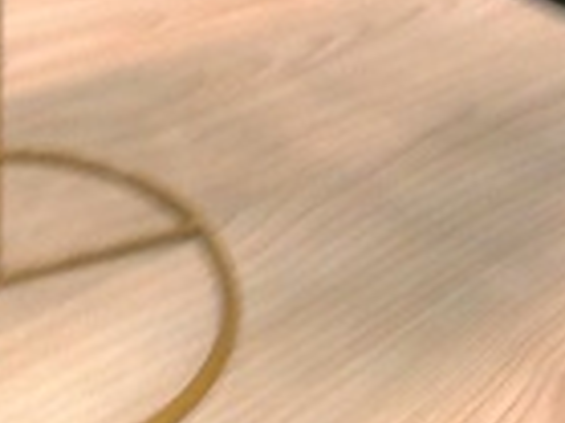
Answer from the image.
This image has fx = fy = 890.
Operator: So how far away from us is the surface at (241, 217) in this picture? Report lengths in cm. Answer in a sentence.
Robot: The camera's distance to the surface at (241, 217) comes out to 33.9 centimetres.
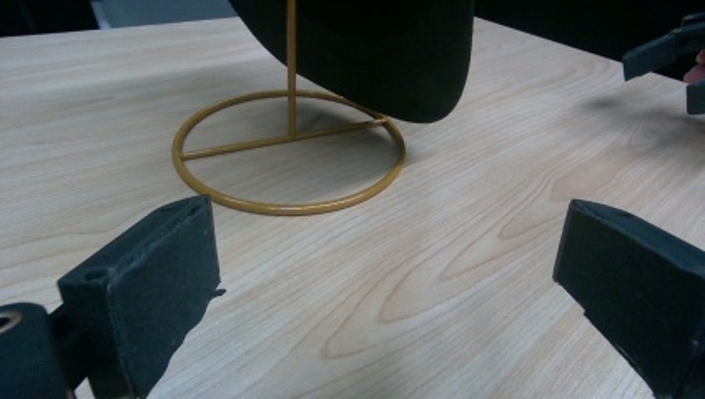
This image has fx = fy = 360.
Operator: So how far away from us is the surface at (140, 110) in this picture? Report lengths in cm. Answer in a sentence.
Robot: The camera's distance to the surface at (140, 110) comes out to 28.1 centimetres.
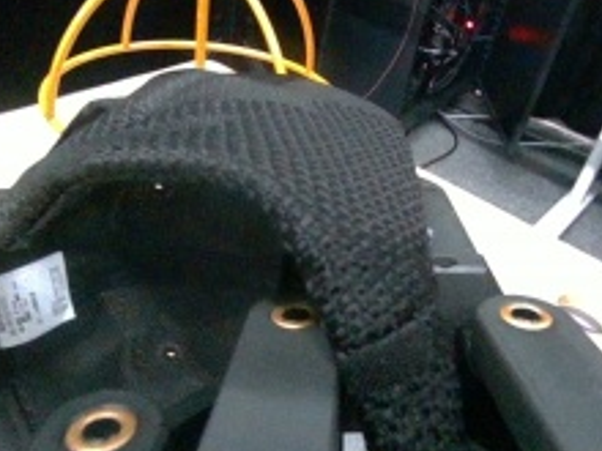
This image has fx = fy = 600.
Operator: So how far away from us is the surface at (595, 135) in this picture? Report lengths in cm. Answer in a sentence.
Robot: The camera's distance to the surface at (595, 135) comes out to 208.2 centimetres.
